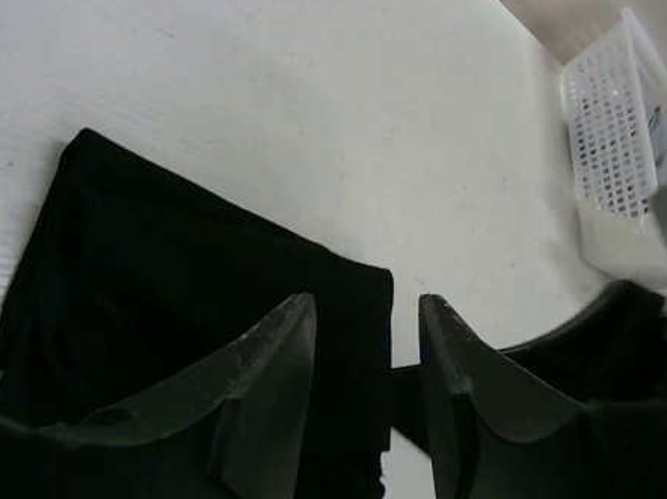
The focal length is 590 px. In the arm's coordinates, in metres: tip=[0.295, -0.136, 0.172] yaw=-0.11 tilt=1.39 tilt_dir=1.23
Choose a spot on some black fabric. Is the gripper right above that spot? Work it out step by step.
Black fabric: at (144, 272)
Going straight down, the gripper lands at: (84, 376)
Gap right in the picture ≈ 0.016 m
Gap up in the picture ≈ 0.049 m
Picture right, in the arm's axes = (cos(yaw), sin(yaw)) = (cos(-0.11), sin(-0.11)) = (0.994, -0.110)
Picture up, in the arm's axes = (-sin(yaw), cos(yaw)) = (0.110, 0.994)
Move = gap right × picture right + gap up × picture up = 0.016 × (0.994, -0.110) + 0.049 × (0.110, 0.994) = (0.021, 0.047) m
New position = tip + move = (0.295, -0.136) + (0.021, 0.047) = (0.316, -0.089) m
Length of the move = √(0.021² + 0.047²) = 0.051 m
Lined up (within 0.02 m)? 0.051 ≥ 0.02, so no
